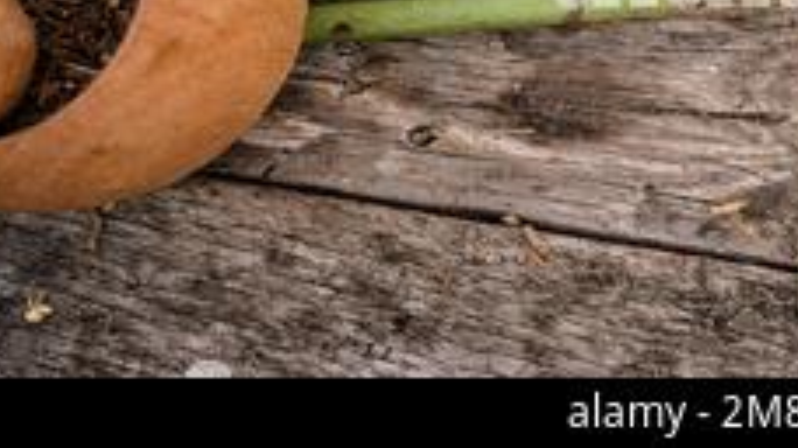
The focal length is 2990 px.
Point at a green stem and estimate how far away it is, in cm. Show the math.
Position in the image: (481, 12)
Opposite edges: (309, 26), (666, 1)
Span in pixels = sqrt((666 - 309)^2 + (26 - 1)^2) = 358 px
True span: about 7.1 cm
Depth = focal length * true span / span in pixels = 2990 * 7.1 / 358 = 59.3 cm
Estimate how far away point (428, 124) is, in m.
0.612
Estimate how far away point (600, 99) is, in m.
0.608
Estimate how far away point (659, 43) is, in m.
0.611
